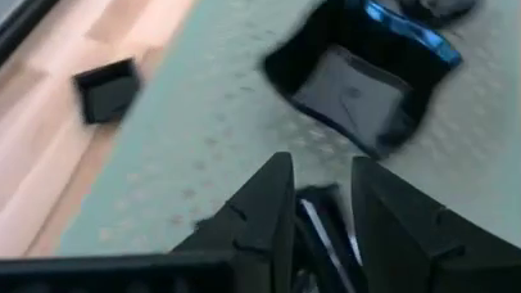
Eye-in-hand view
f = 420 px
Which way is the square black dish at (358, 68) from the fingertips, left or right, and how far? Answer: right by 3.3 centimetres
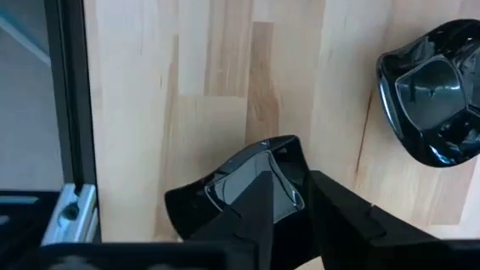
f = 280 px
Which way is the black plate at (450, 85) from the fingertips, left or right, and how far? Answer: right by 10.2 centimetres
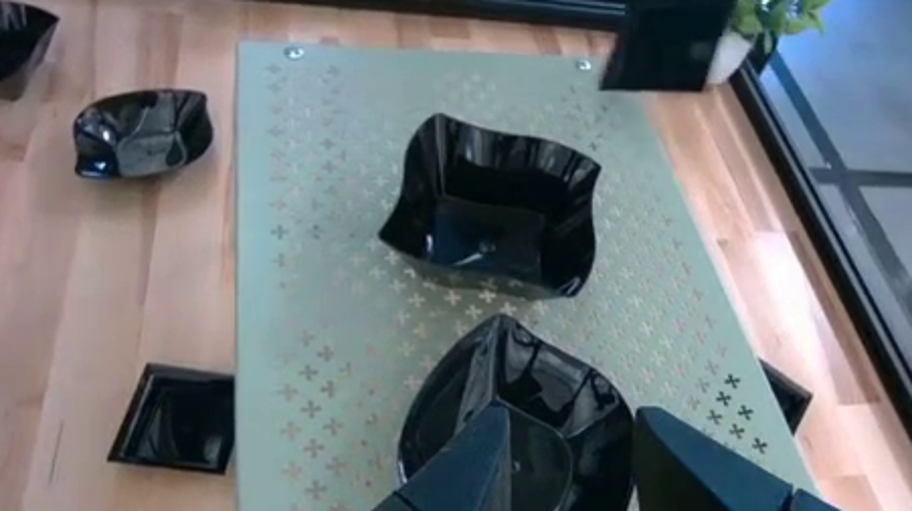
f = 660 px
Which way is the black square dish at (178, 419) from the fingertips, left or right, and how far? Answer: left by 21.0 centimetres
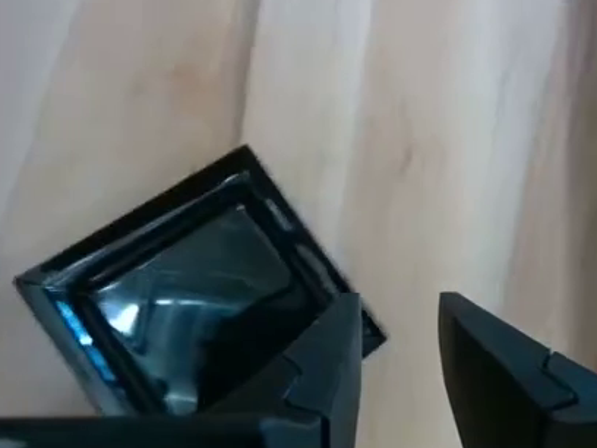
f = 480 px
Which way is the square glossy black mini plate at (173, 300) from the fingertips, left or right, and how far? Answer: left by 5.9 centimetres
